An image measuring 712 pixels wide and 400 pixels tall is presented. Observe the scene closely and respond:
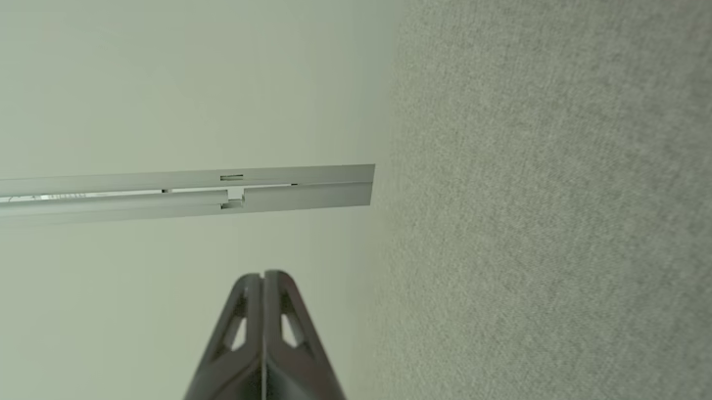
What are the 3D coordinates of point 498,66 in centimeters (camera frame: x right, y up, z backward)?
(6.1, 5.8, -23.8)

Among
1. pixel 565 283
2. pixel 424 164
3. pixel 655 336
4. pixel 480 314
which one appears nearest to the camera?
pixel 655 336

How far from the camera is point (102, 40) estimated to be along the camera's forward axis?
603 mm

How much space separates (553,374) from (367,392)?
0.268 m

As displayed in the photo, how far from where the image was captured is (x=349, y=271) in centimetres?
86.0

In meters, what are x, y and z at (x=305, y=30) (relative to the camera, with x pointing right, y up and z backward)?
(-0.068, 0.220, -0.659)

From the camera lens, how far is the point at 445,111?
28.6cm

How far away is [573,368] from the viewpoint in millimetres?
189

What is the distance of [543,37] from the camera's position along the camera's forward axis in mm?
209

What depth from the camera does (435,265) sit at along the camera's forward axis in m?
0.294

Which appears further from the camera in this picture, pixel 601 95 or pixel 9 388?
pixel 9 388

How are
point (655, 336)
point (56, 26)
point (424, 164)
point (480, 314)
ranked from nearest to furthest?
point (655, 336) → point (480, 314) → point (424, 164) → point (56, 26)

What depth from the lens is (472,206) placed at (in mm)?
255

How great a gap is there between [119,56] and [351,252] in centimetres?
47.3

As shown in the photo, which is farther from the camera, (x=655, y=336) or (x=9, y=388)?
(x=9, y=388)

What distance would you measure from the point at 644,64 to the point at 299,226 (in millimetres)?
664

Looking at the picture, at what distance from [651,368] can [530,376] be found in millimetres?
58

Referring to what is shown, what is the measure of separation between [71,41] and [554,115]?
2.021 feet

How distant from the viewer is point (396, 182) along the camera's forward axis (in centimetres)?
36.4

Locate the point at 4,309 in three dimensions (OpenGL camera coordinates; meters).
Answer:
(-0.593, -0.184, -0.710)

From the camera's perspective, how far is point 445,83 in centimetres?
28.7

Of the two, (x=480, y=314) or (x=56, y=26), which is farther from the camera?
(x=56, y=26)

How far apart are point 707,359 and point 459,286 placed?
0.127 metres
